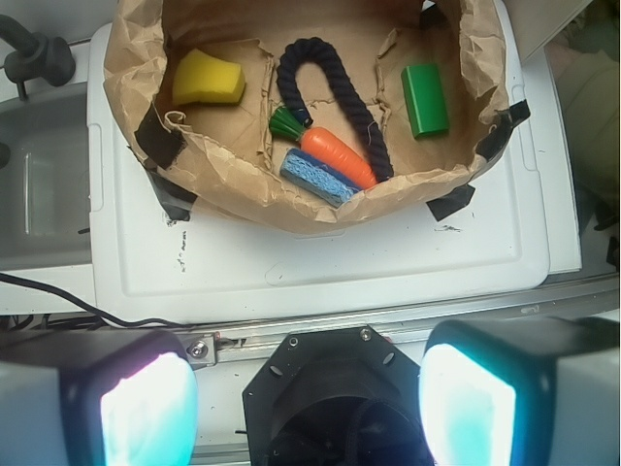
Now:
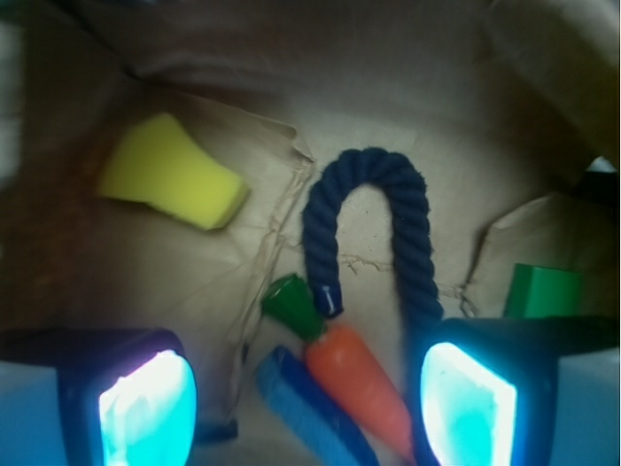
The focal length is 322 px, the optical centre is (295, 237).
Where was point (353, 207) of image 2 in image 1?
[303, 75]
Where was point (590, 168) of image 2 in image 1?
[422, 9]
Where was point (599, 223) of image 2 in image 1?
[438, 35]
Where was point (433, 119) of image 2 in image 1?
[328, 18]
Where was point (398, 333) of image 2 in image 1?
[350, 131]
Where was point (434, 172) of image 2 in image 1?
[339, 44]
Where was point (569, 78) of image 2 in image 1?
out of view
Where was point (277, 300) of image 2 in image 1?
[276, 118]
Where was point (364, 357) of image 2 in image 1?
[330, 136]
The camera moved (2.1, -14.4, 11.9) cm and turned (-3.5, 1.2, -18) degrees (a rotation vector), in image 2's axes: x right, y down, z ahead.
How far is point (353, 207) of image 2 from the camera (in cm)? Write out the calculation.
Match in image 1: (303, 75)
Lens distortion: small
Corrected for the turn = (303, 75) rotated by (3.5, -1.2, 18) degrees = (351, 60)
Shift in y = 60 − 207 = -147 px
Pixels from centre = 60 − 237 = -177 px
Depth = (focal length × move down − pixels from centre × move ahead) / shift = (322 × (-14.4) − (-177) × 11.9) / (-147) = (-4636.8 − (-2106.3)) / (-147) = -2530.5 / (-147) = 17.2 cm
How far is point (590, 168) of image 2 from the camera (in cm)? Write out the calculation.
Match in image 1: (422, 9)
Lens distortion: too large to triangulate
Depth ≈ 15.1 cm
